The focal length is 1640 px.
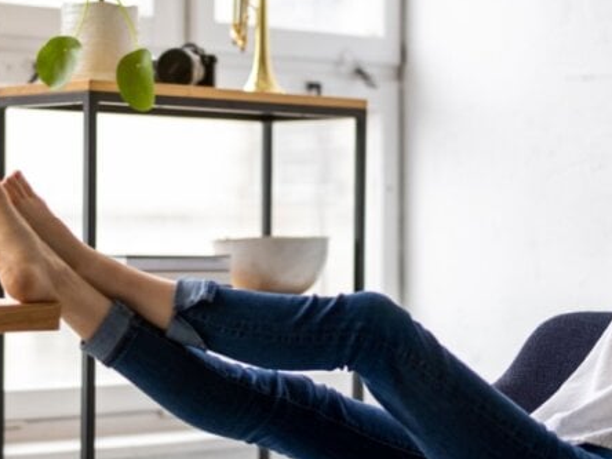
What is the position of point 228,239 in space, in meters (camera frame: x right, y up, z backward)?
(-0.14, -0.02, -3.05)

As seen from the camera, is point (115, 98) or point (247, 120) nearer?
point (115, 98)

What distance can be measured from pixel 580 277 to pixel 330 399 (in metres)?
1.42

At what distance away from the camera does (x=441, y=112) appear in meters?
3.88

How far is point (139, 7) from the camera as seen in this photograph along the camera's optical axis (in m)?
3.53

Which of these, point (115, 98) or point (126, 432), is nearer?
point (115, 98)

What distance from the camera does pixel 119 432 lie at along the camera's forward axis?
3.47 meters

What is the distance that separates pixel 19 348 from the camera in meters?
3.32

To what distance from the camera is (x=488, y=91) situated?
12.4 feet

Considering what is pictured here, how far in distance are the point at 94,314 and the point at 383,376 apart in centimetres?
37

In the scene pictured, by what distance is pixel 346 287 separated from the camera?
12.6 ft

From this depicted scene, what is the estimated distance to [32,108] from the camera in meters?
3.02

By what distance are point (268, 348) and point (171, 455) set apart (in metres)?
1.39

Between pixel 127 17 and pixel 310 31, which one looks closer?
pixel 127 17

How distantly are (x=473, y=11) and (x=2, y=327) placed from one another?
2.13 meters

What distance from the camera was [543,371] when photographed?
257 centimetres

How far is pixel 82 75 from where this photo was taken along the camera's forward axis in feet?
9.35

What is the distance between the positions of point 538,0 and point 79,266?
5.95 ft

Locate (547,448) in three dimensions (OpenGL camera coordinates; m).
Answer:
(0.31, -0.28, -2.10)

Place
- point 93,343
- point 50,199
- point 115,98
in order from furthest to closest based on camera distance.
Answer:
point 50,199 > point 115,98 > point 93,343

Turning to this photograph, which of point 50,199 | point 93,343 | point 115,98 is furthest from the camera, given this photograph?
point 50,199

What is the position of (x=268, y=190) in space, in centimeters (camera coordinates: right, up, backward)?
(-8, 8, -337)

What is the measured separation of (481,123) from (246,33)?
0.76m
